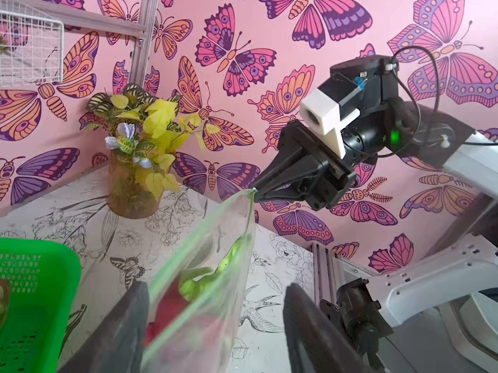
Holding the green basket at (17, 352) in place, does the gripper have to shift left to align with it horizontally? Answer: Yes
Along the gripper's pointing axis, does a displacement of 7 cm leave the fingertips short of the plane level with the green basket at (17, 352)? Answer: Yes
Avoiding the green basket at (17, 352): gripper up or down in frame? Answer: up
